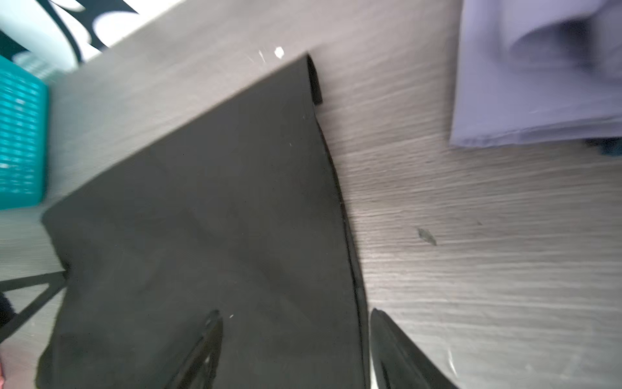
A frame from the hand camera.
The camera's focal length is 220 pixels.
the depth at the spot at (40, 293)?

0.259 m

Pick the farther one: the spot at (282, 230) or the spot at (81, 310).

the spot at (81, 310)

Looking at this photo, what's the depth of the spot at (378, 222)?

0.148 m

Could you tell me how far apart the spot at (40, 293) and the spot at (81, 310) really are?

0.057 m

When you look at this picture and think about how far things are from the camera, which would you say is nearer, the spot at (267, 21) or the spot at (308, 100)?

the spot at (308, 100)

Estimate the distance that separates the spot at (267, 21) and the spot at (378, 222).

0.193 m

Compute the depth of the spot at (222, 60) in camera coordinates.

0.218 m

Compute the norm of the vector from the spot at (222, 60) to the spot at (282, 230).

0.172 m

